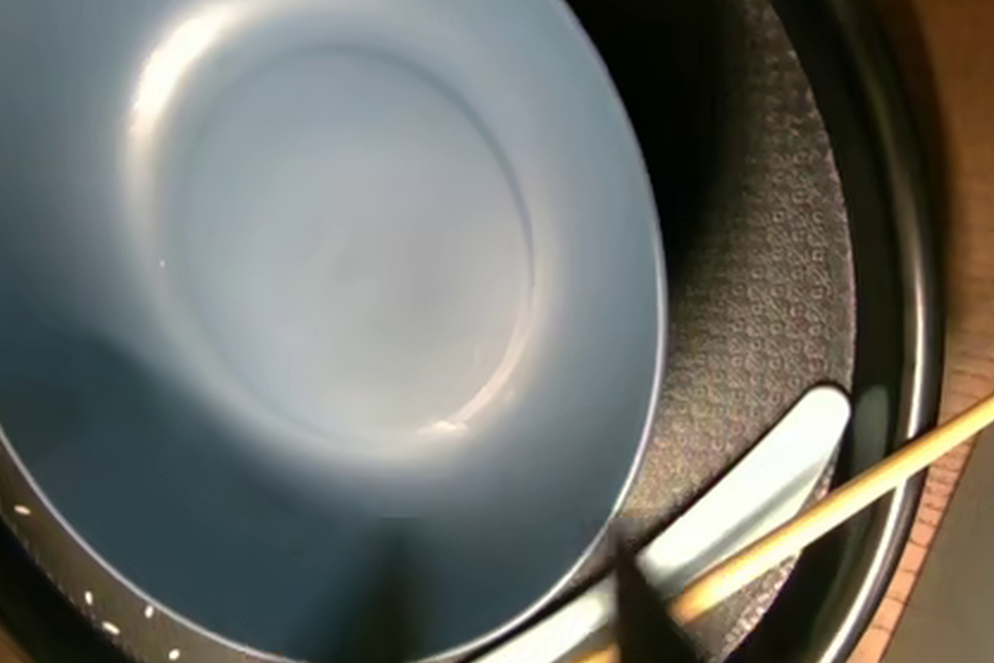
Input: Are my fingertips within 40 mm of the chopstick at column 916, row 456?
1) No 2) Yes
Output: 1
